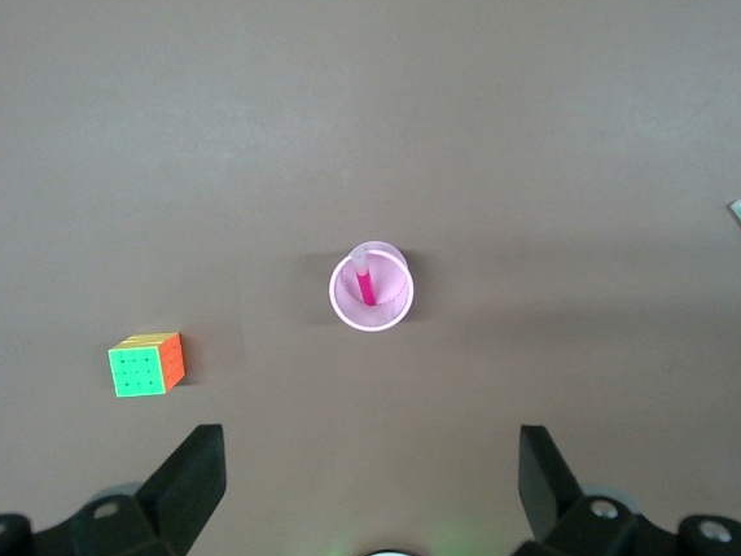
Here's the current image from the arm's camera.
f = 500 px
Q: How far must the end effector travel sideways and vertically to aim directly at the pink marker (cm)? Round it.
A: Left: 4 centimetres / up: 4 centimetres.
Q: fingers to the pink cup how far
Use cm. Round it.
A: Approx. 42 centimetres.
Q: Ignoring left-right and up-down, how far ahead of the fingers along the gripper's pointing direction is the pink marker (cm)? Round it.
A: Approx. 38 centimetres.
